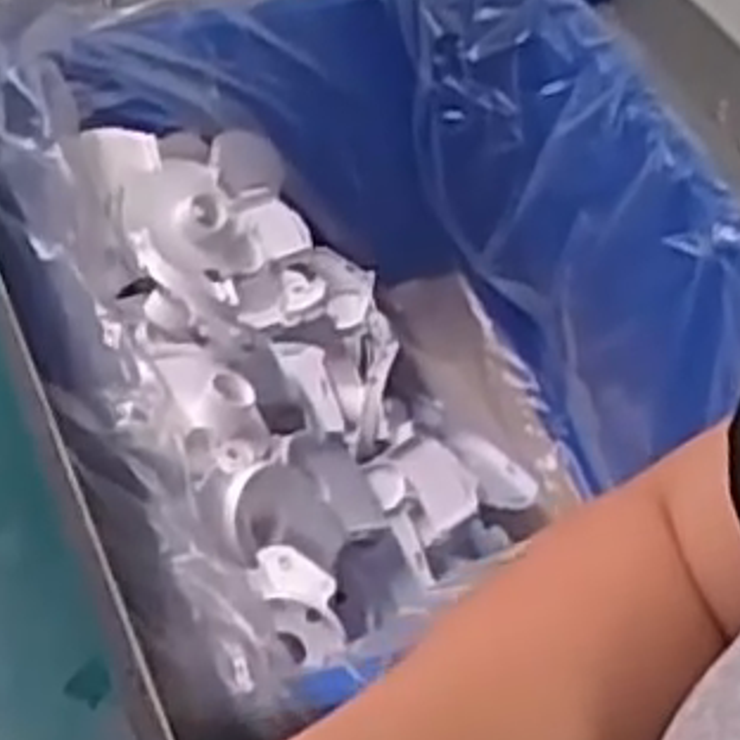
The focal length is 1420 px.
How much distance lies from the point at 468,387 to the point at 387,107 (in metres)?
0.255

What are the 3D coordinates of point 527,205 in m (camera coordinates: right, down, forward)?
(0.101, -0.106, 0.926)

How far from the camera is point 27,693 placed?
0.439 metres

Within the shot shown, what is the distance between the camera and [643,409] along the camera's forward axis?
90.0cm

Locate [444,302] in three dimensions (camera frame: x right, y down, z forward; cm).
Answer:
(5.7, -5.2, 111.3)

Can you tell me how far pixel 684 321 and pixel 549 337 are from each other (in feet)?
0.553

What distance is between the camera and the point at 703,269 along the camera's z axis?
0.814m

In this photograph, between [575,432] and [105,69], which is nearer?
[105,69]

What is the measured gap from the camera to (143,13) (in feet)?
2.960

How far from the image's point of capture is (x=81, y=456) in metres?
0.645

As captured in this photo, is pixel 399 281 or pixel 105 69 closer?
pixel 105 69

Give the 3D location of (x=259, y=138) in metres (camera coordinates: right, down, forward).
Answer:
(-0.076, -0.158, 0.975)

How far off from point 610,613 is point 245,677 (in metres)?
0.257

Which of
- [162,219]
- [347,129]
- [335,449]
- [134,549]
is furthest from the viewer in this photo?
[347,129]

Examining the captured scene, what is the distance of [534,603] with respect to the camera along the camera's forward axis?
0.385 meters

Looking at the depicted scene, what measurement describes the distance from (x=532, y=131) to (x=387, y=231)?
0.569 ft

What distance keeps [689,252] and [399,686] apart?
0.513 metres

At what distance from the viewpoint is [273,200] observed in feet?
3.165

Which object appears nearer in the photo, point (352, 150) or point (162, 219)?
point (162, 219)

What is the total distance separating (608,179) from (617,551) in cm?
50.4

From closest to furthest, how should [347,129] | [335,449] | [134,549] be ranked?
[134,549], [335,449], [347,129]

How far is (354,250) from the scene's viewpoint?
1.056 m

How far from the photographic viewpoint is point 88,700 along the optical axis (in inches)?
17.06
